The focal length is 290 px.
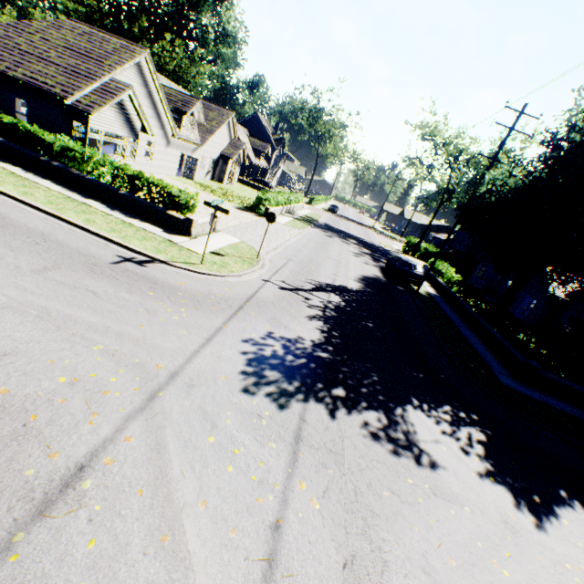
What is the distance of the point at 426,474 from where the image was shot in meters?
5.88

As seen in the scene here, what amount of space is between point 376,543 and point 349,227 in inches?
1724

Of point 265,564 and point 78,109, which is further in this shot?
point 78,109

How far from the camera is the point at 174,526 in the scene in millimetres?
3605

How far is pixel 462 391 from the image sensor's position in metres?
9.68

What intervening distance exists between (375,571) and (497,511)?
338 cm

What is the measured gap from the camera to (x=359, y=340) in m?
10.3

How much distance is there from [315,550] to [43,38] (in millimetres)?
27566

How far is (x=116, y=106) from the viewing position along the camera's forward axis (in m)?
17.4

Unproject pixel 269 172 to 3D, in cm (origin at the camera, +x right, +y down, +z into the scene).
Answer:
(-429, -2285, 5603)

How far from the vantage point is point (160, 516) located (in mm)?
3641

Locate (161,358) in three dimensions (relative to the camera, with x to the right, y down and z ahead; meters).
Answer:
(-2.70, 1.38, 6.07)

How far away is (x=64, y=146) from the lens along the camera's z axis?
13.9 meters

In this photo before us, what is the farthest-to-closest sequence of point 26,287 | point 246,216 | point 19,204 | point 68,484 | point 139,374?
point 246,216 → point 19,204 → point 26,287 → point 139,374 → point 68,484

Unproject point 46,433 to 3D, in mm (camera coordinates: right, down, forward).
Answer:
(-3366, 1949, 4012)

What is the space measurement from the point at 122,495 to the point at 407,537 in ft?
13.9

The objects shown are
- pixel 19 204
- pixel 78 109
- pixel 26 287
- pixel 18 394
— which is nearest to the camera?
pixel 18 394

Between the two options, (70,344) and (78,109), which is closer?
(70,344)

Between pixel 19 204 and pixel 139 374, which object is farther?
pixel 19 204

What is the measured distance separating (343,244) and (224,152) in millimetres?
18424

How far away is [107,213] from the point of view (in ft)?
39.8

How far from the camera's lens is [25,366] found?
4785 mm

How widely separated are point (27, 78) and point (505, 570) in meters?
26.0
